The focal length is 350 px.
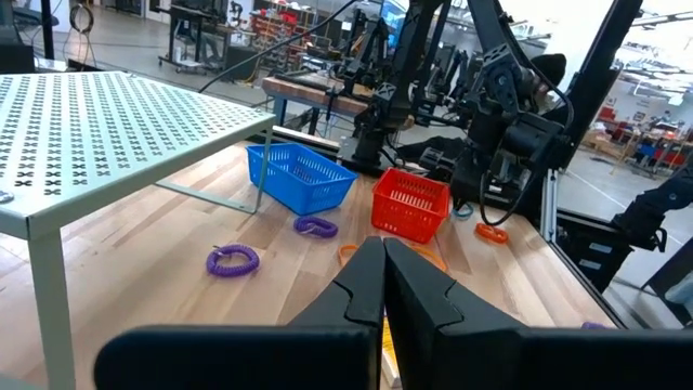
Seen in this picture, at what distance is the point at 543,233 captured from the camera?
672mm

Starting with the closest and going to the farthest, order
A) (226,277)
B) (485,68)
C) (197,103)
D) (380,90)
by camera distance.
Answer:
1. (226,277)
2. (197,103)
3. (485,68)
4. (380,90)

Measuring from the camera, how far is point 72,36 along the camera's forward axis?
369.0cm

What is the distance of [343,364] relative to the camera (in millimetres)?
36

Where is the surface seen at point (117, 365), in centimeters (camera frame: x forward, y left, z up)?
(3.6, 2.4, -1.7)

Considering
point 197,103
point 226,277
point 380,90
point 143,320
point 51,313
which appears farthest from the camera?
point 380,90

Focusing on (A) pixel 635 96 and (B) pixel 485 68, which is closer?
(B) pixel 485 68

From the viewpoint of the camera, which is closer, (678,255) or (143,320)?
(143,320)

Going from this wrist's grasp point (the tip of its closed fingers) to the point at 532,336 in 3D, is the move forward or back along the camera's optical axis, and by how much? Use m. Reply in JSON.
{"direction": "back", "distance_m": 0.074}

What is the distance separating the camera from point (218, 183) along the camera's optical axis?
53.9cm

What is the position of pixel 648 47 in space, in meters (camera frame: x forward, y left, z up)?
(3.061, -2.640, 1.334)

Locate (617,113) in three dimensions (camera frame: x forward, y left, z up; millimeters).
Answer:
(3280, -2545, 807)

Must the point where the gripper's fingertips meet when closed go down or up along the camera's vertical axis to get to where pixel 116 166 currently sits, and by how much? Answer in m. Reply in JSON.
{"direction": "up", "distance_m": 0.039}

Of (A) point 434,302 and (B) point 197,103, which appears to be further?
(B) point 197,103

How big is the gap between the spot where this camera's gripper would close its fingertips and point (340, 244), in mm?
357

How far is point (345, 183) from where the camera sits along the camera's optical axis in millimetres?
543

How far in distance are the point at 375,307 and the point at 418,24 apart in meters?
0.676

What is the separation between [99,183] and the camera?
0.637 ft

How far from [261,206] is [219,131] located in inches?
7.47

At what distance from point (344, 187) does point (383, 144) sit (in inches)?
10.07

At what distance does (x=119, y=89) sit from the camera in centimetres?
38.2

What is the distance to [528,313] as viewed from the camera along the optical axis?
0.419 m

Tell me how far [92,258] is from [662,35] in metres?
4.217

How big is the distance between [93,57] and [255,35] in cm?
159.1

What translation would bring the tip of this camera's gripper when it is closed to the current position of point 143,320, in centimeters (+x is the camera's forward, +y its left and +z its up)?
(17.5, 17.8, -8.0)

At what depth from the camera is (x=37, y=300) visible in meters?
0.171

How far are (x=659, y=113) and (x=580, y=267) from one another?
11.095ft
